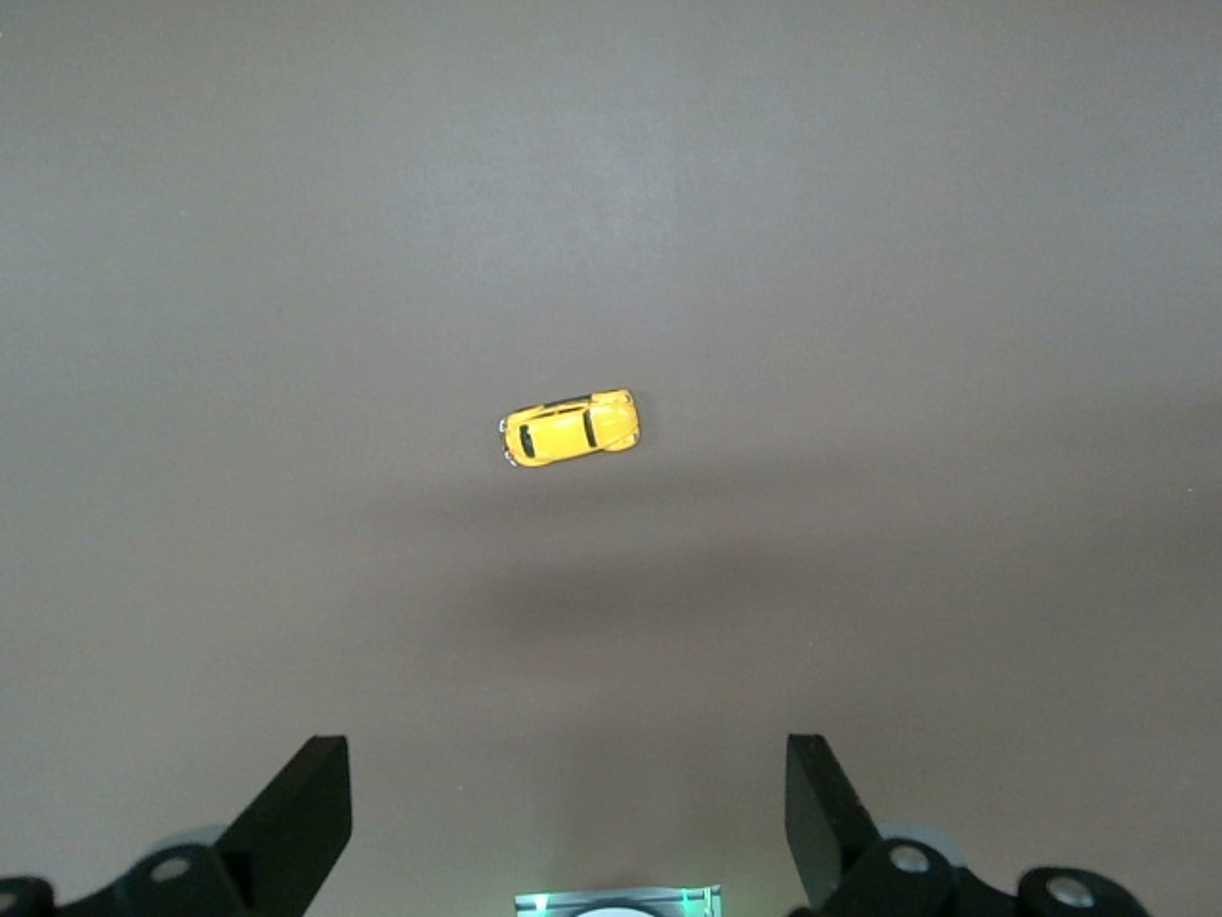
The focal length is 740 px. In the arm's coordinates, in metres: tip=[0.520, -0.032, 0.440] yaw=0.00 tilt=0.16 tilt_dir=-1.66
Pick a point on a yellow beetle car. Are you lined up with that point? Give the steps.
Yellow beetle car: at (571, 430)
Spot straight below the gripper: (610, 414)
Error right in the picture ≈ -0.030 m
Error up in the picture ≈ -0.011 m
Picture right, in the arm's axes = (cos(yaw), sin(yaw)) = (cos(0.00), sin(0.00)) = (1.000, 0.000)
Picture up, in the arm's axes = (-sin(yaw), cos(yaw)) = (0.000, 1.000)
Move = error right × picture right + error up × picture up = -0.030 × (1.000, 0.000) + (-0.011) × (0.000, 1.000) = (-0.030, -0.011) m
Goal = tip + move = (0.520, -0.032) + (-0.030, -0.011) = (0.490, -0.043) m
Length of the move = √((-0.030)² + (-0.011)²) = 0.032 m
Lined up (within 0.02 m)? 0.032 ≥ 0.02, so no
